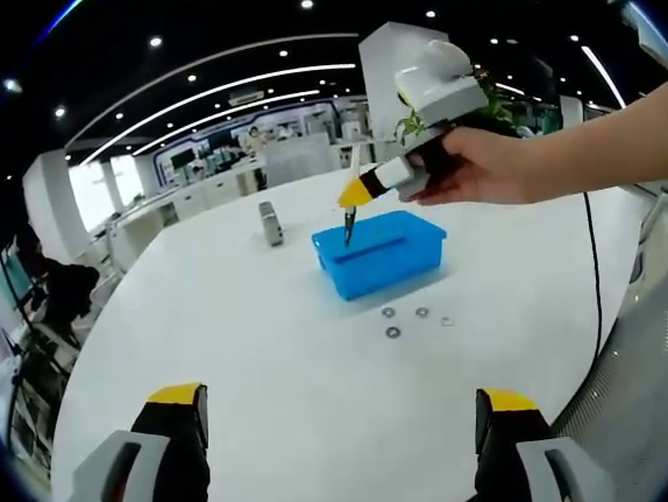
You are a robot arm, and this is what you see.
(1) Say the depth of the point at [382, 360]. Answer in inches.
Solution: 8.8
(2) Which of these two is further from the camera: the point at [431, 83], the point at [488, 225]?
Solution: point at [488, 225]
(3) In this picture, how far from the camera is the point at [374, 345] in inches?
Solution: 9.6
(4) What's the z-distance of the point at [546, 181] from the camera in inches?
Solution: 5.4
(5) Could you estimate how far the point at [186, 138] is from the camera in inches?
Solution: 180.8
